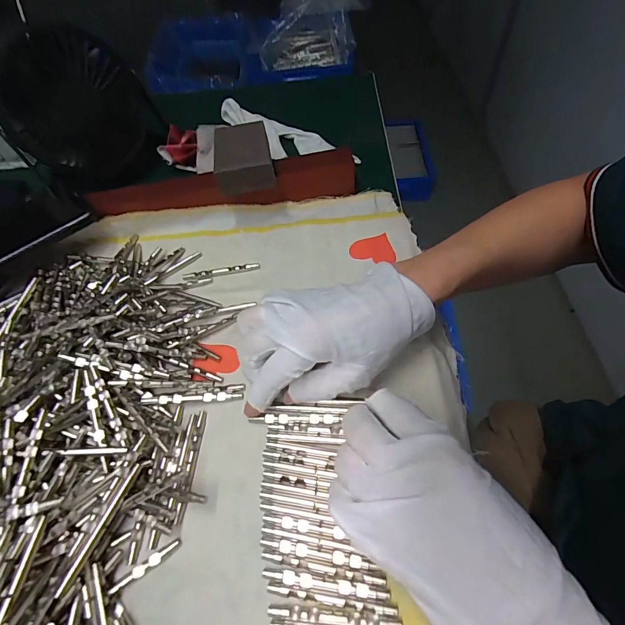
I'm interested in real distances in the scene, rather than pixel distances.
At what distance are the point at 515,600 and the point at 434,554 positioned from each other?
0.033 meters

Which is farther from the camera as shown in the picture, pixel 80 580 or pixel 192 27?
pixel 192 27

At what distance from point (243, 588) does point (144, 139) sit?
434 millimetres

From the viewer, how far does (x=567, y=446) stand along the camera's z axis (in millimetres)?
320

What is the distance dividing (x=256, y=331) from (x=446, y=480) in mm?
137

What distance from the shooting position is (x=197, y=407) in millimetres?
258

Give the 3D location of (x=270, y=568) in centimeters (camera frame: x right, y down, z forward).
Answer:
(-2.3, 14.3, 20.4)

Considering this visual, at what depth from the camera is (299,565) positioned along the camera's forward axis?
0.669 ft

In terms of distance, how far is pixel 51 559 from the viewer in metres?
0.199

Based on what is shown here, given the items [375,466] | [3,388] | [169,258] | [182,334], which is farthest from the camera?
[169,258]

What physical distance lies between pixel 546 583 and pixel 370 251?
0.245m

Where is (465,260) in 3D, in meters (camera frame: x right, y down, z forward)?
(0.105, -0.036, 0.252)

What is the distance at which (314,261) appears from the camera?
326mm

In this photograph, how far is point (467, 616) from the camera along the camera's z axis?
154mm

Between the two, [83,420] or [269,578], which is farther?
[83,420]

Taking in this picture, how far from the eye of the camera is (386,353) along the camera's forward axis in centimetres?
22.9

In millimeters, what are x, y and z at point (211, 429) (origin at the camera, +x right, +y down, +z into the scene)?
(-69, 80, 250)

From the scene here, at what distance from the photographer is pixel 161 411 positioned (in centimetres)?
25.7

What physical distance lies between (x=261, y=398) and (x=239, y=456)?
44 mm

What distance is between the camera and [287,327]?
22.1 centimetres

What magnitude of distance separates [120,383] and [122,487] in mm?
68

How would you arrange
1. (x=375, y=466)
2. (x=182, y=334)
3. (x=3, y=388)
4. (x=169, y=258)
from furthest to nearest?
(x=169, y=258) → (x=182, y=334) → (x=3, y=388) → (x=375, y=466)

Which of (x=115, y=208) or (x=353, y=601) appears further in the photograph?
(x=115, y=208)
